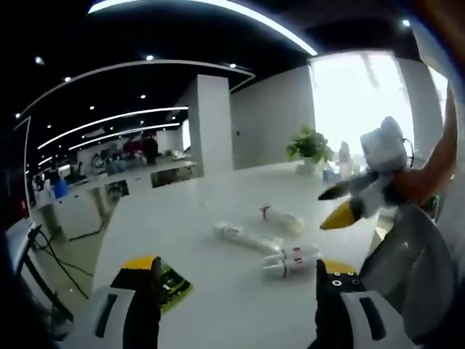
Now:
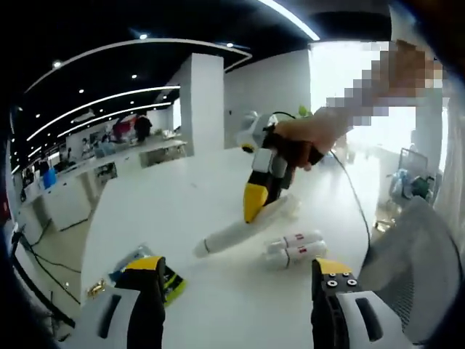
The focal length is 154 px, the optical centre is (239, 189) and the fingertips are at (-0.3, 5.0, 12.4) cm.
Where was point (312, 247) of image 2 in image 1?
[307, 259]
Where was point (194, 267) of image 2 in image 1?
[200, 276]
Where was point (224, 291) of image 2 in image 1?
[226, 296]
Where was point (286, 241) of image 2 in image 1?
[284, 254]
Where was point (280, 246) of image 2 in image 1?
[278, 258]
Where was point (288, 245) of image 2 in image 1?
[286, 257]
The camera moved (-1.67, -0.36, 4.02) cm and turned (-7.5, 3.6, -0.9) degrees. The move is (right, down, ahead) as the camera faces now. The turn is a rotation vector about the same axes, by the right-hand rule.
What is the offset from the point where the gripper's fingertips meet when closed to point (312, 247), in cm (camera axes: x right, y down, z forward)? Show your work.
Same point in image 1: (307, 259)
Lens distortion: noticeable, but triangulation still works here
Corrected for the turn = (307, 259) rotated by (7.5, -3.6, 0.9) degrees = (292, 235)
Parallax in x = 292 - 312 = -20 px
Pixels from centre = 292 - 239 = 53 px
Depth = (focal length * move right - pixels from centre * move ahead) / parallax = (154 * (-1.67) - 53 * 4.02) / (-20) = (-257.18 - 213.06) / (-20) = -470.24 / (-20) = 23.5 cm
Right of the camera ≈ 12.6 cm
Down from the camera ≈ 10.1 cm
From the fingertips = (right, down, depth) - fingertips = (12.6, 10.1, 23.5) - (-0.3, 5.0, 12.4) = (12.9, 5.1, 11.1) cm
Between the fingers? no
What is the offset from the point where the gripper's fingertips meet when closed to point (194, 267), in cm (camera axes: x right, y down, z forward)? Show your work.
Same point in image 1: (200, 276)
Lens distortion: too large to triangulate
Estimated depth ≈ 24.3 cm
Right of the camera ≈ -8.2 cm
Down from the camera ≈ 14.1 cm
From the fingertips = (right, down, depth) - fingertips = (-8.2, 14.1, 24.3) - (-0.3, 5.0, 12.4) = (-7.9, 9.1, 11.9) cm
Between the fingers? no
